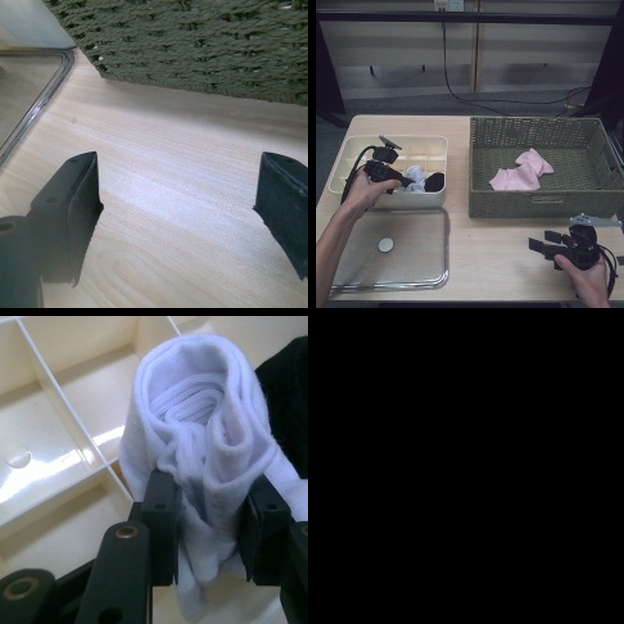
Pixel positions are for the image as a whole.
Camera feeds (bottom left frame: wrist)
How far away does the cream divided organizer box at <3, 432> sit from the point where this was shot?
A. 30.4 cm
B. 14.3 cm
B
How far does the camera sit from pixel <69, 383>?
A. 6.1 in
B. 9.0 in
A
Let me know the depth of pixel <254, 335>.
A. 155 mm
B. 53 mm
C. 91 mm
A
